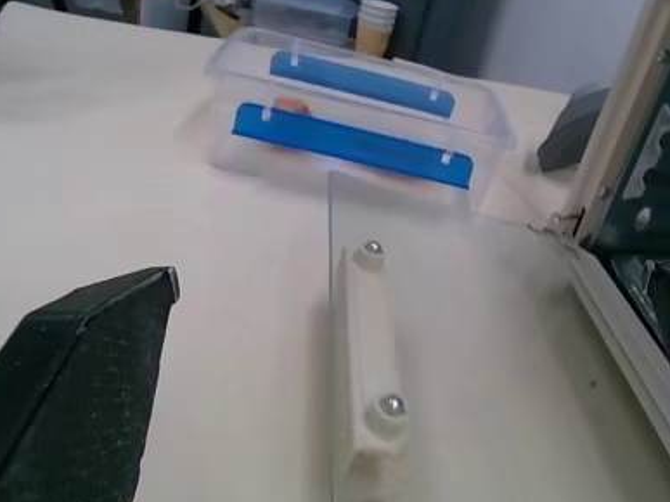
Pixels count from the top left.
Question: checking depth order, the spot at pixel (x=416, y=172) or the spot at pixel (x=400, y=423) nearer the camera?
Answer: the spot at pixel (x=400, y=423)

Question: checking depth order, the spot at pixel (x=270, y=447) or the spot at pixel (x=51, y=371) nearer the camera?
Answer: the spot at pixel (x=51, y=371)

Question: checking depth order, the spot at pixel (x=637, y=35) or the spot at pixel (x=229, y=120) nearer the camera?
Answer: the spot at pixel (x=637, y=35)

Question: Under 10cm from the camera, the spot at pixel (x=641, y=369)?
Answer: no

